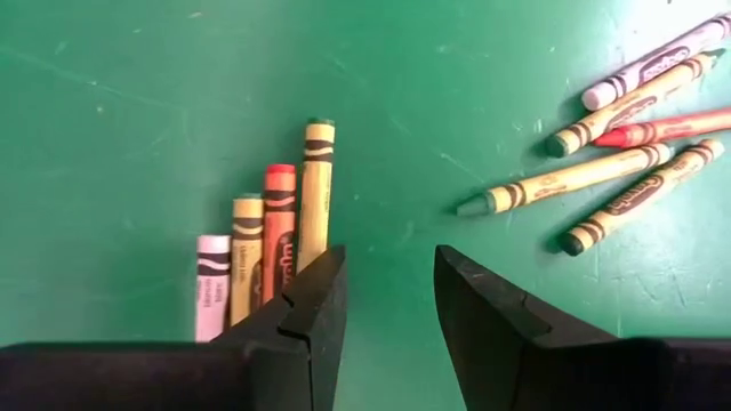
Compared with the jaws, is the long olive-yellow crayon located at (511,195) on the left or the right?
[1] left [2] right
[2] right

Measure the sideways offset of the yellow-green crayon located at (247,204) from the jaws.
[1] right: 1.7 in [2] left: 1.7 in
[2] left: 1.7 in

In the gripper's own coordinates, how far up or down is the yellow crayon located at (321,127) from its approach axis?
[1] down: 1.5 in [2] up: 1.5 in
[2] up: 1.5 in

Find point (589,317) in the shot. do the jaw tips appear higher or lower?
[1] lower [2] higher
[2] higher

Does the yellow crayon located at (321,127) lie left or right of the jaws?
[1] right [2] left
[2] left

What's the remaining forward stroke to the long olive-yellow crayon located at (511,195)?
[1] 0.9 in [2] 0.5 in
[1] 0.9 in

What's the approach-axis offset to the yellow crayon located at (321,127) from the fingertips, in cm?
1.9 cm.

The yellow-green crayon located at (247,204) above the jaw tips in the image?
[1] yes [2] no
[1] yes

